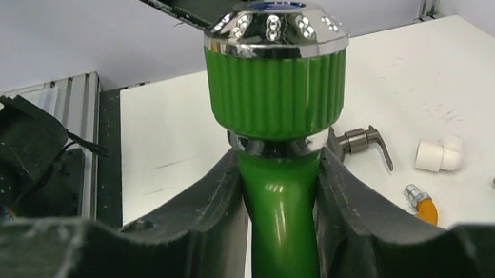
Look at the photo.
Q1. Imagine looking back at the camera from the far side of the scene. Would the green faucet be on your left or right compared to the white elbow fitting?
A1. right

Q2. Suppose the photo is turned upside down. Does the white elbow fitting end up nearer the bottom than the green faucet?
A2. no

Q3. To wedge a folded napkin into the gap between the green faucet and the white elbow fitting, which side of the green faucet should it go against, from the camera's view: left or right?
A3. right

